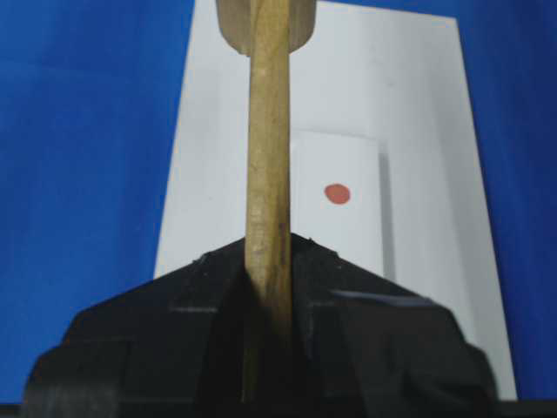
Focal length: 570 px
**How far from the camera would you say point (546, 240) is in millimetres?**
About 401 mm.

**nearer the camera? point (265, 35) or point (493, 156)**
Point (265, 35).

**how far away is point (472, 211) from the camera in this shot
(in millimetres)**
About 395 mm.

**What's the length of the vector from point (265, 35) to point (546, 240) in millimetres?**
About 332 mm.

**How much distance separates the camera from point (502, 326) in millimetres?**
About 360 mm.

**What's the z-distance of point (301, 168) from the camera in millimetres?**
About 379 mm.

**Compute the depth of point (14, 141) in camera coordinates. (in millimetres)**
About 390 mm.

